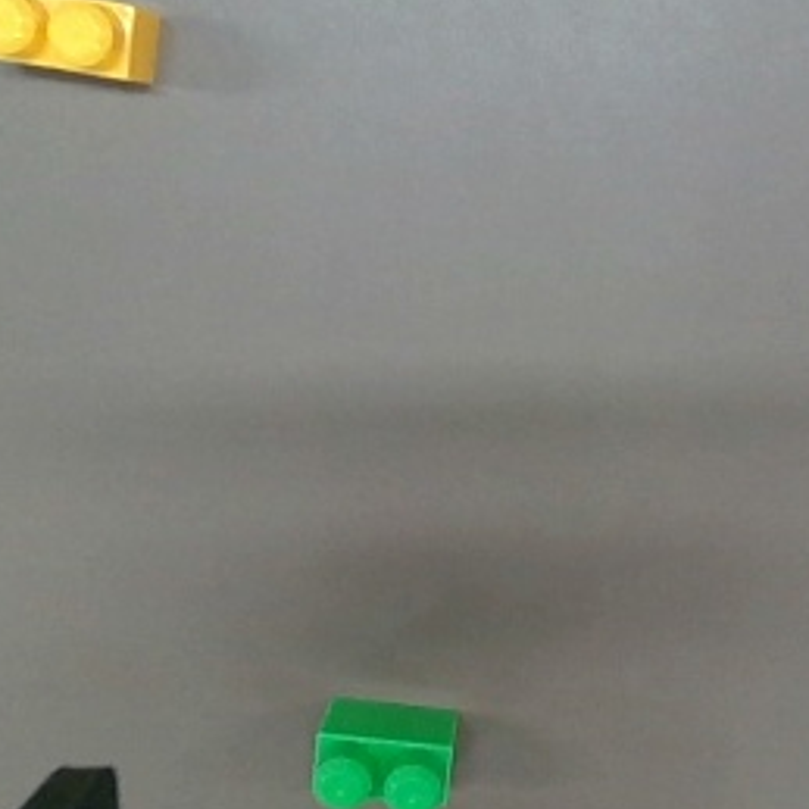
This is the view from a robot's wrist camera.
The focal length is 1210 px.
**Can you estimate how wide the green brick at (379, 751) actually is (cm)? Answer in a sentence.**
Edge to edge, the green brick at (379, 751) spans 4.4 centimetres.

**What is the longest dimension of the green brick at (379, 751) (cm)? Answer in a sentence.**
In the real world, the longest dimension of the green brick at (379, 751) is about 6.2 centimetres.

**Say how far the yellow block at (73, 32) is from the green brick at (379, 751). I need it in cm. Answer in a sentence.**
The vector from the yellow block at (73, 32) to the green brick at (379, 751) has a length of 34.1 centimetres.

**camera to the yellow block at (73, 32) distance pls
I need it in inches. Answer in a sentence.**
The estimated depth of the yellow block at (73, 32) from the camera is 19.1 inches.

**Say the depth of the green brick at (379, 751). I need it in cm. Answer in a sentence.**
The distance from the camera to the green brick at (379, 751) is 55.9 centimetres.

